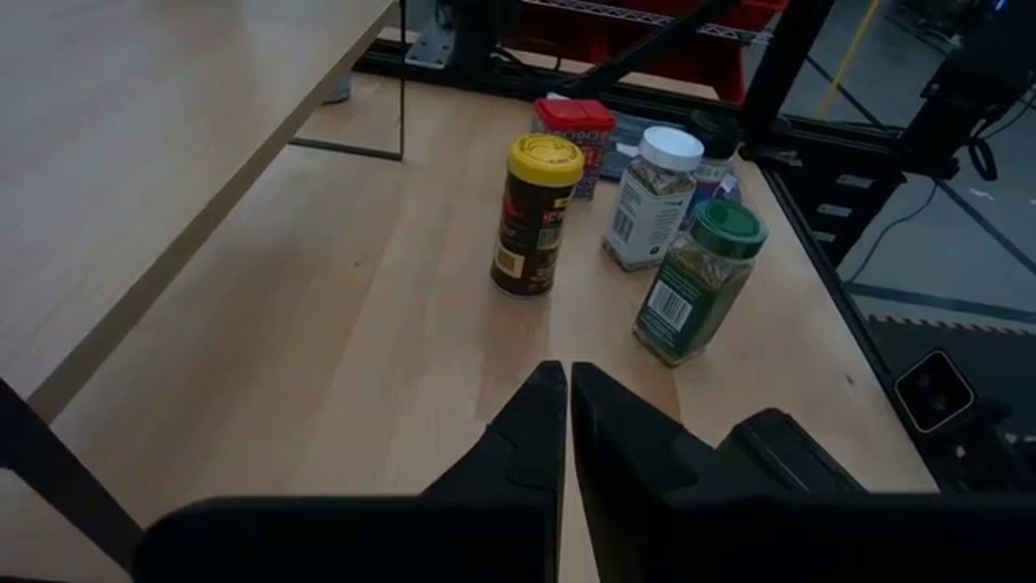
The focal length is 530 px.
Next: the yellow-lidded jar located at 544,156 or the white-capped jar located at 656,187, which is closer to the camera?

yellow-lidded jar

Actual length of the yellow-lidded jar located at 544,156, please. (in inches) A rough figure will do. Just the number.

4

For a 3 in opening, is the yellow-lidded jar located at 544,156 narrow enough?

Yes

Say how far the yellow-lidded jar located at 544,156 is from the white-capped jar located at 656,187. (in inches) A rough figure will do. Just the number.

4

